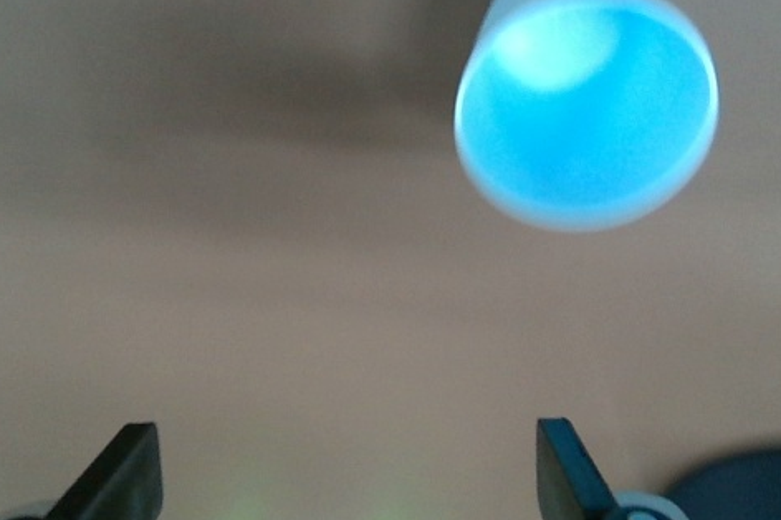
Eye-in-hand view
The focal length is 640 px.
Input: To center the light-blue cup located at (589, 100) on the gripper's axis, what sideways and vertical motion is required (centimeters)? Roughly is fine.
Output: The in-plane displacement from the gripper axis to the light-blue cup located at (589, 100) amounts to 9 centimeters right and 9 centimeters up.
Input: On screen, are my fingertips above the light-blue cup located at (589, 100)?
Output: No.
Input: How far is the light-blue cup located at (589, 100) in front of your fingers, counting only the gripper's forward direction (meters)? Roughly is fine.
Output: Estimated 0.11 meters.
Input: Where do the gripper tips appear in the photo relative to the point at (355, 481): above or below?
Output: The gripper tips appear above the point at (355, 481) in the photo.
